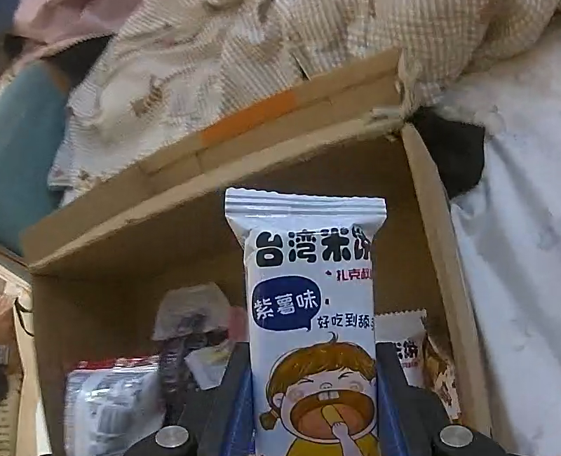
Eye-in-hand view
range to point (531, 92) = 12 inches
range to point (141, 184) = 17 inches
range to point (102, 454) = 9 inches
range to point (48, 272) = 11 inches
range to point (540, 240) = 10 inches
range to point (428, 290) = 10 inches
